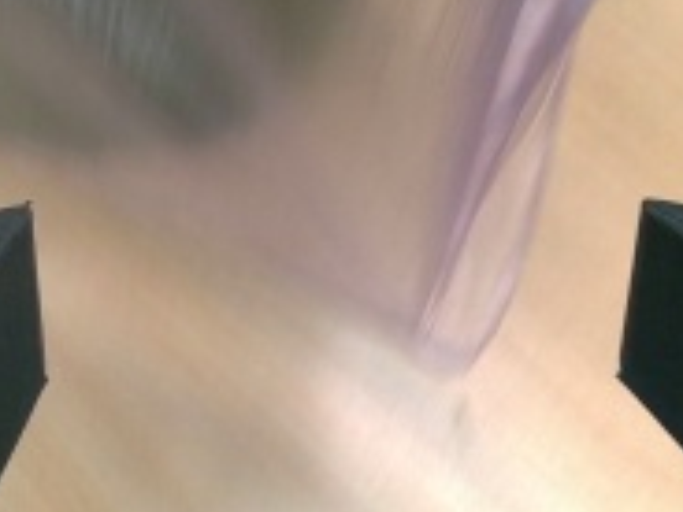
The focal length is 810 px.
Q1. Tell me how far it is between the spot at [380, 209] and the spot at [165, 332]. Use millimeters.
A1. 70

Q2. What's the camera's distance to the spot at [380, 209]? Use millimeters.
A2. 231

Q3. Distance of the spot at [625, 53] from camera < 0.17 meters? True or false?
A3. False

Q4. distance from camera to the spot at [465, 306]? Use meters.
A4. 0.236

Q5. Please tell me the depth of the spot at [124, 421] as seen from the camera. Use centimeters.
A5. 19.1

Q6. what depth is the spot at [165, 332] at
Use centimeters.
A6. 20.4

